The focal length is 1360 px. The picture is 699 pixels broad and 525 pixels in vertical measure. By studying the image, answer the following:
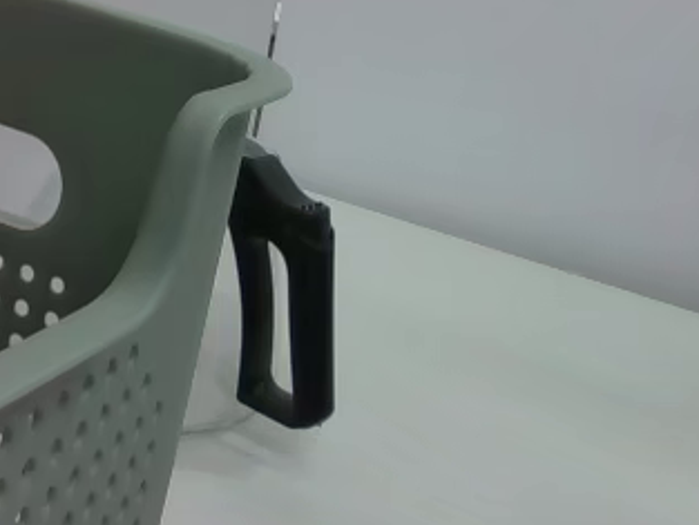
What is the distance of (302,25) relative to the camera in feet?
3.105

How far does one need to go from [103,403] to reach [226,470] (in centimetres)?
27.8

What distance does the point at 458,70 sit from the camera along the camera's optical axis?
3.019 ft

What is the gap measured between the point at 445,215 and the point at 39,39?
24.13 inches

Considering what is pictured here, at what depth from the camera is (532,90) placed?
909 mm

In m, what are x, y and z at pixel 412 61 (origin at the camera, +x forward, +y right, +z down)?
(0.929, 0.042, -0.136)

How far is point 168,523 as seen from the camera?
1.623ft

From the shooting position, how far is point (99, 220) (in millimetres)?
354

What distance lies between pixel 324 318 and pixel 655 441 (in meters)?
0.216

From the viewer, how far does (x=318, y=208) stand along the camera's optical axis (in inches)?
20.73

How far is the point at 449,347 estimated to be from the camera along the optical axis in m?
0.729

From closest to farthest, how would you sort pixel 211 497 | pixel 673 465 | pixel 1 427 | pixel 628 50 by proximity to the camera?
pixel 1 427, pixel 211 497, pixel 673 465, pixel 628 50

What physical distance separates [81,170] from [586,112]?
59.7cm

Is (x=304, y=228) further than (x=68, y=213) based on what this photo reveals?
Yes

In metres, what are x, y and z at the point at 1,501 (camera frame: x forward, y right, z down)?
(0.239, -0.061, 0.042)

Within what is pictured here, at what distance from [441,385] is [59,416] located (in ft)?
1.437

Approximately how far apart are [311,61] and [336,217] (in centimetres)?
11.5

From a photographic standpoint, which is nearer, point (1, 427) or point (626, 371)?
point (1, 427)

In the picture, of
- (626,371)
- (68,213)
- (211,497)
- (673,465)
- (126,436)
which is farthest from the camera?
(626,371)

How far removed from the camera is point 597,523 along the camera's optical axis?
0.570 m

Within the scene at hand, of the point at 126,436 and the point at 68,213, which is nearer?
the point at 126,436

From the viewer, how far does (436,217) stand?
37.39 inches

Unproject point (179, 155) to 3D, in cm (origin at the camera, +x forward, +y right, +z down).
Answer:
(26.2, -3.3, -2.1)
